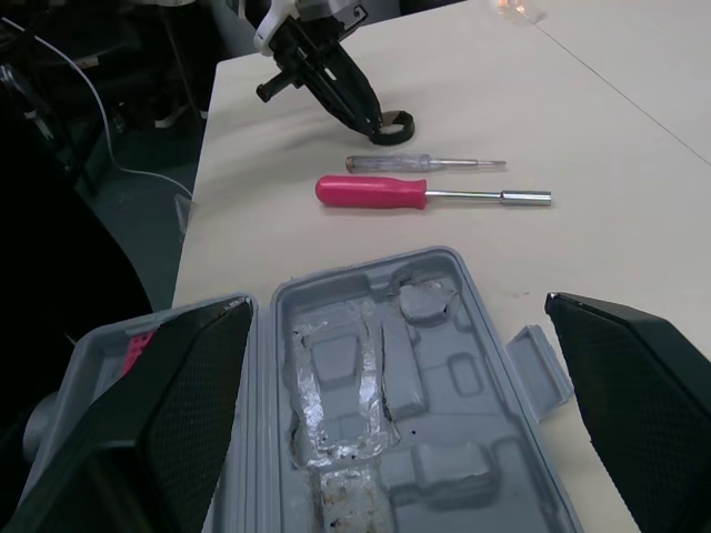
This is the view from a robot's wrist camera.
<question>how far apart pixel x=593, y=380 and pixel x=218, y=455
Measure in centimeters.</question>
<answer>Around 7.2 cm, point to point.</answer>
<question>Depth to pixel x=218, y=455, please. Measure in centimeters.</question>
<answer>About 7.9 cm from the camera.</answer>
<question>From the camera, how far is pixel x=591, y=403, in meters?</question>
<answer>0.086 m, roughly.</answer>
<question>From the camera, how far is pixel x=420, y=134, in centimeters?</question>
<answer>That's 40.8 cm.</answer>
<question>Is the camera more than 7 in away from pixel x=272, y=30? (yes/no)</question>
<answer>Yes.</answer>
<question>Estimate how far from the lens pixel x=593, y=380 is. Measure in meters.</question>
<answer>Estimated at 0.084 m.</answer>
